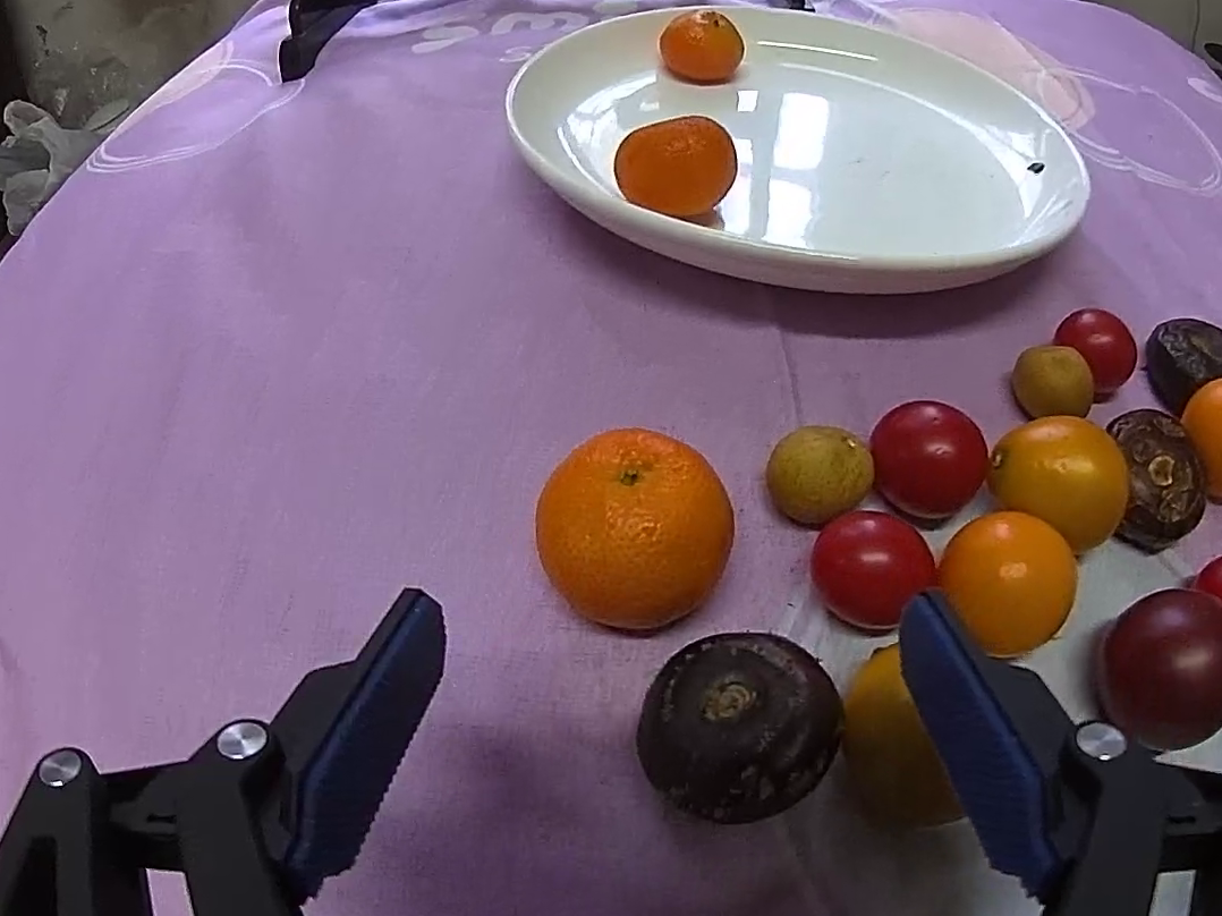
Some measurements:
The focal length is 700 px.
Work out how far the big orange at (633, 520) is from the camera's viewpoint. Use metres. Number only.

0.143

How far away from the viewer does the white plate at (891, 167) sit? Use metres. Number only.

0.287

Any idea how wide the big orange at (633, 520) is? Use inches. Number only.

1.7

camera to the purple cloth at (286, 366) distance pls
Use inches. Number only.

8.2

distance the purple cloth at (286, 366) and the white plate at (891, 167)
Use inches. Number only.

10.2

